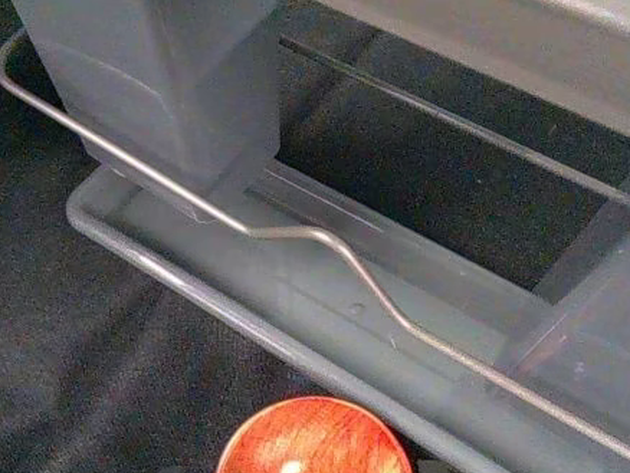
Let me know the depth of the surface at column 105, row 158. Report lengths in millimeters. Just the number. 189
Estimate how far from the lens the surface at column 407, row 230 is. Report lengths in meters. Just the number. 0.224
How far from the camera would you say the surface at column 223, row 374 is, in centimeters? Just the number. 20.4
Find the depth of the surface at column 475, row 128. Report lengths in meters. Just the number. 0.168
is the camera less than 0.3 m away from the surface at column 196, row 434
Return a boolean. True
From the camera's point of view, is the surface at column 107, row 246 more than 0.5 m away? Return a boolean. False
